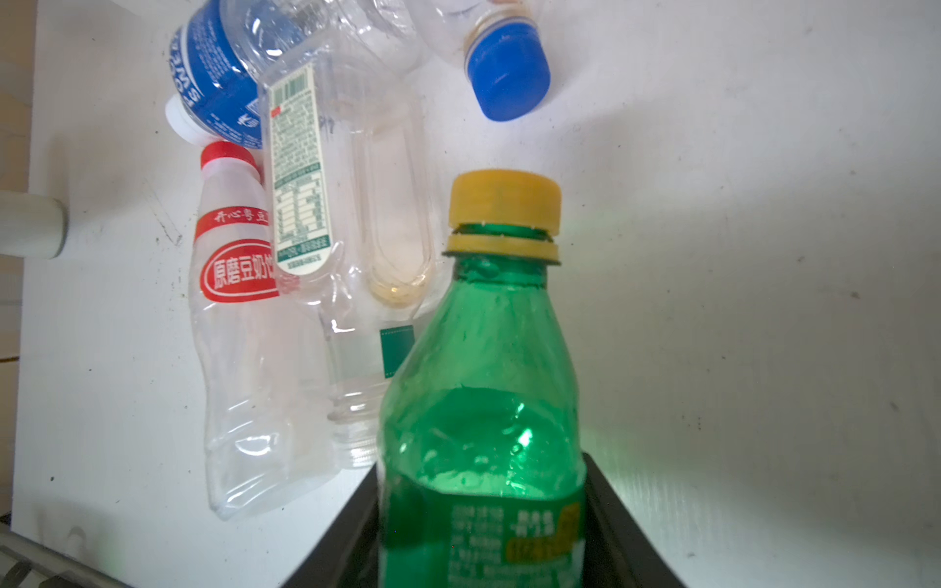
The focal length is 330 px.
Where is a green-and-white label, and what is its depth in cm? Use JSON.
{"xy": [302, 217], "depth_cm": 13.4}
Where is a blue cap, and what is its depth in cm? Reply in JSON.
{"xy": [507, 66], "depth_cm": 12.5}
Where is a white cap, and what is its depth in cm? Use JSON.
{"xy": [197, 135], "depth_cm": 21.0}
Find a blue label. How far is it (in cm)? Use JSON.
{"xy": [217, 88], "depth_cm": 16.9}
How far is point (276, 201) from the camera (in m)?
0.141
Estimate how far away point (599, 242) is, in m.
0.139
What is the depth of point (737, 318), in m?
0.120
